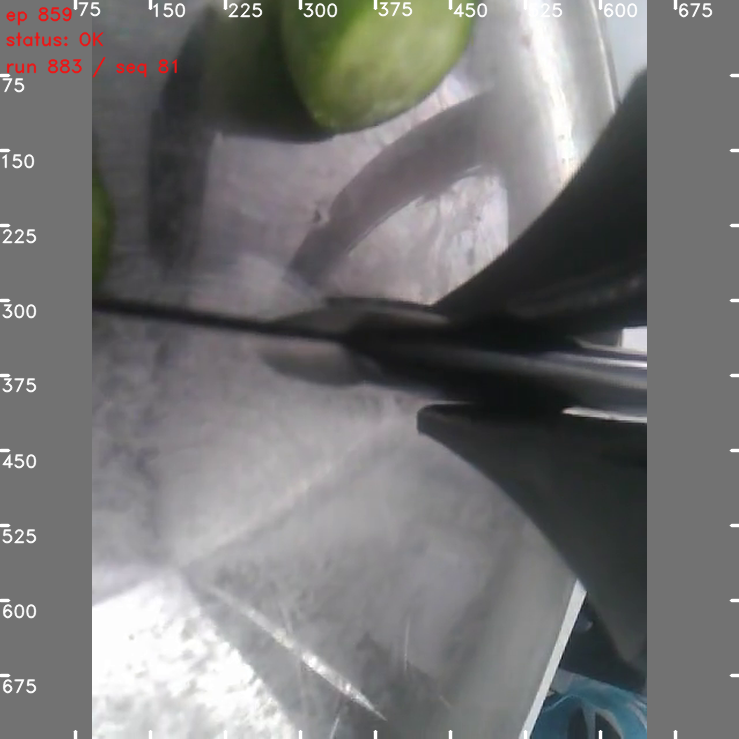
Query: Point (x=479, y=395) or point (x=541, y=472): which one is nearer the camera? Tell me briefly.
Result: Looks like point (x=541, y=472).
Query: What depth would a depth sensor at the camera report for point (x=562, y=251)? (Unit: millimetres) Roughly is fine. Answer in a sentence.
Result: It's 71 mm away.
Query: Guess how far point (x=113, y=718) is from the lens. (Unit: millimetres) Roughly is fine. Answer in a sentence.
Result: That's 94 mm.
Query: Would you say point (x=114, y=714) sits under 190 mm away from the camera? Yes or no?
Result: Yes
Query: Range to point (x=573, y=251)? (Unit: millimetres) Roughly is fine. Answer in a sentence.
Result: The depth is 68 mm.
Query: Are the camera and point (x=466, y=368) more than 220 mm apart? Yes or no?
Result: No
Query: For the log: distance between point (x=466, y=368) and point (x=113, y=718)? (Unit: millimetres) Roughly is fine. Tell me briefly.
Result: Just about 83 mm.
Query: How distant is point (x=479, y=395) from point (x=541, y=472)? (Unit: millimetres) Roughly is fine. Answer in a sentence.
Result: It's about 22 mm.
